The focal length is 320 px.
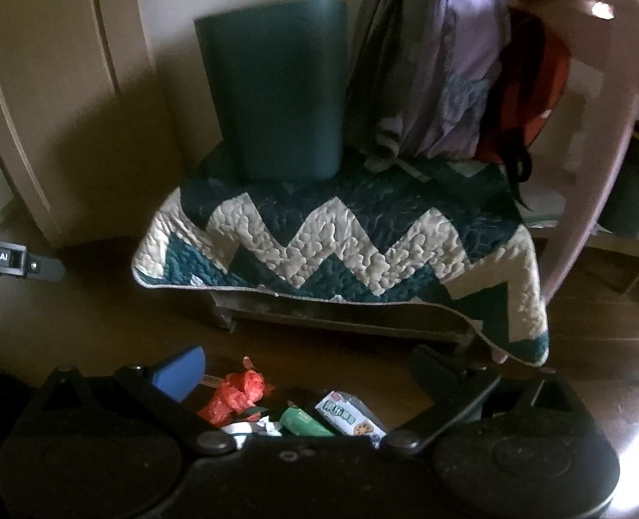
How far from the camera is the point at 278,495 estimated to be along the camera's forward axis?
0.042 metres

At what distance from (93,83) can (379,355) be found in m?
1.066

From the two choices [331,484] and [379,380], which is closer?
[331,484]

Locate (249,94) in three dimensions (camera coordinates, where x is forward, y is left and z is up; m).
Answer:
(0.394, 0.094, 0.228)

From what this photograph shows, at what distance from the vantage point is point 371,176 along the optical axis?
1.654 ft

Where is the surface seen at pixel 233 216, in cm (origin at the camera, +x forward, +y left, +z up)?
(45.9, 12.5, 6.3)

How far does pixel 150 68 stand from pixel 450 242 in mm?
835

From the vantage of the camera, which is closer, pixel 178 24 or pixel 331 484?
pixel 331 484

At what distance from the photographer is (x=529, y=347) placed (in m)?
0.452

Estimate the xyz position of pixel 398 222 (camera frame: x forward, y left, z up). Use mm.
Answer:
(422, -107, 50)

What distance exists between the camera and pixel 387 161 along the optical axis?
0.495 m

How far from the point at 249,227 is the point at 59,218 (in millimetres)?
1031

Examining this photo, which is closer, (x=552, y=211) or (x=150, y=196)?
(x=552, y=211)

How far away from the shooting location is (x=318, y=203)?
456 mm

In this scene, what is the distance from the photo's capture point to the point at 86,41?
551 millimetres

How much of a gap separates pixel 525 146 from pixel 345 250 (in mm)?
369

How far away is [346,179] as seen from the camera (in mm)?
498

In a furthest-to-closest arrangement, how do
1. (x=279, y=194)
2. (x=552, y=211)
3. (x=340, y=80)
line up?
1. (x=552, y=211)
2. (x=279, y=194)
3. (x=340, y=80)

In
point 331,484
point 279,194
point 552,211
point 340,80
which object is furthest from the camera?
point 552,211

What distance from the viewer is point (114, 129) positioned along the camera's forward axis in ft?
2.504

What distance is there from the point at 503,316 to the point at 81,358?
1017 mm

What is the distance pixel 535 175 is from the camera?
2.192ft

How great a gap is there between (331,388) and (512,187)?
1.745 feet
